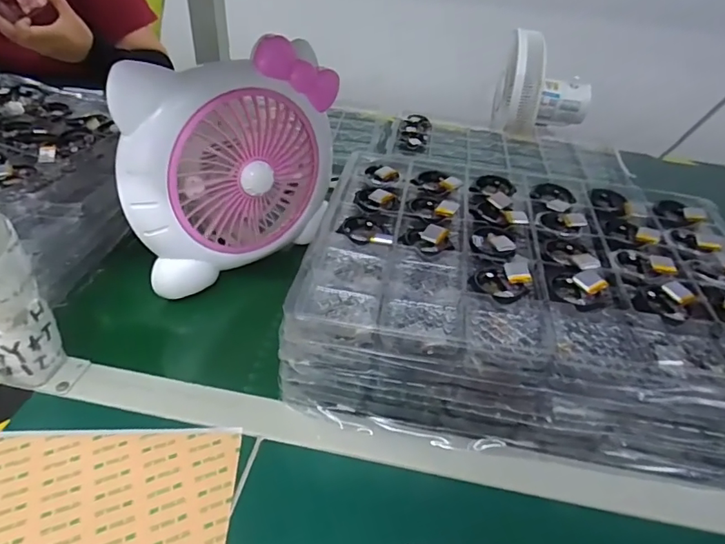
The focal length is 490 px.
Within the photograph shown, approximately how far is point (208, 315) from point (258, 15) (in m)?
1.26

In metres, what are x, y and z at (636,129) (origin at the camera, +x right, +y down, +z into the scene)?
(0.599, -0.313, 1.038)

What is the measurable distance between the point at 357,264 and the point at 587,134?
96.0 cm

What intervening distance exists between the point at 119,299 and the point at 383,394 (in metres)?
0.40

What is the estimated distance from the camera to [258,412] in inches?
17.67

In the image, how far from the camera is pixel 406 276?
468mm

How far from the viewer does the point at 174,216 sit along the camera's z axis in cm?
50.7

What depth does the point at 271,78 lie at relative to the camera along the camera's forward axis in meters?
0.52

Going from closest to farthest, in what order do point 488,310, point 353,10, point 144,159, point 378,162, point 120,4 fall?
point 488,310
point 144,159
point 378,162
point 120,4
point 353,10

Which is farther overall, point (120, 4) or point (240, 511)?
point (120, 4)

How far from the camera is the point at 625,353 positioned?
1.287 feet

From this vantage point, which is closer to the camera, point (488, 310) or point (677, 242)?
point (488, 310)

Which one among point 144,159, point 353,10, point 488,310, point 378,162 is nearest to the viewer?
point 488,310

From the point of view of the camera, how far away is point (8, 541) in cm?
36.4

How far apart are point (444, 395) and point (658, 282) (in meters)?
0.23

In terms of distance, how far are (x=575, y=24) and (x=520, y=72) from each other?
19.3 cm

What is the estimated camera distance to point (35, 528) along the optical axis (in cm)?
37.0

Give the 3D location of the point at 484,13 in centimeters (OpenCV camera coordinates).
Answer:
(33.0, -69.8, 127.4)

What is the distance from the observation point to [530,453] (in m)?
0.44

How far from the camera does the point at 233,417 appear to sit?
17.58 inches

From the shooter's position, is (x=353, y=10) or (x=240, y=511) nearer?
(x=240, y=511)

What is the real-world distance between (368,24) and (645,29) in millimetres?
844

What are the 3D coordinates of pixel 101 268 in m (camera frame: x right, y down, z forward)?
(-0.318, -0.005, 0.602)
